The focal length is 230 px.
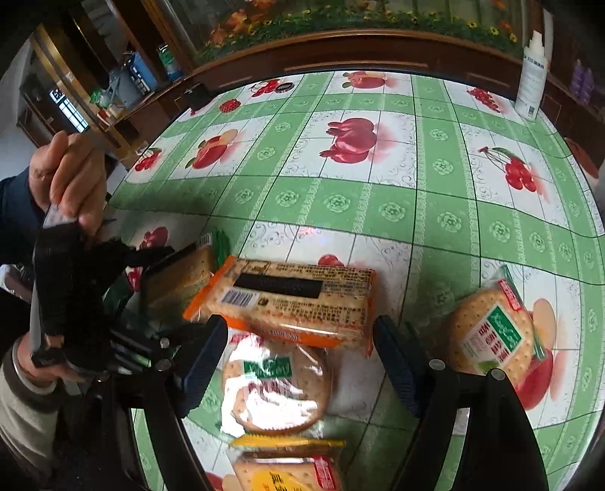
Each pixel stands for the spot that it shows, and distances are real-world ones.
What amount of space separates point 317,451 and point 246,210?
0.208m

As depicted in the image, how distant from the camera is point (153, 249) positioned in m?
0.203

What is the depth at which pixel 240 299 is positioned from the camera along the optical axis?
0.463 feet

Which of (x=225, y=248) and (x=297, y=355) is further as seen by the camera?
(x=225, y=248)

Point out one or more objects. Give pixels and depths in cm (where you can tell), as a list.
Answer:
- yellow-wrapped pack [287, 468]
- white bottle [532, 76]
- orange-wrapped cracker pack [291, 298]: 13.4 cm
- round cracker pack [276, 385]: 12.6 cm

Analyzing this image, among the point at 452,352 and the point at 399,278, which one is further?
the point at 399,278

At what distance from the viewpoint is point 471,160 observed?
0.179 m

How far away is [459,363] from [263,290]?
0.131 metres

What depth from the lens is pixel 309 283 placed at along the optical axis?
140mm

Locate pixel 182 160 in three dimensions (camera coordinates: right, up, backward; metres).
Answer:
(-0.188, 0.152, -0.317)

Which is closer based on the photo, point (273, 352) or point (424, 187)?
point (273, 352)

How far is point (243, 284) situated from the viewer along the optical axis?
15.0 centimetres

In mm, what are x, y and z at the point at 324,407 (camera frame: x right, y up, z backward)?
(15, -90, -117)

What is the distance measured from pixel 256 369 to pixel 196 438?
0.321 ft

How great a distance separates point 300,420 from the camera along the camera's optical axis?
0.375 ft

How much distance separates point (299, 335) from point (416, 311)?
0.082 m

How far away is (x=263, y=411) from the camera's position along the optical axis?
0.394ft

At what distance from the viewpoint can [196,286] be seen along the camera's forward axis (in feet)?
0.583
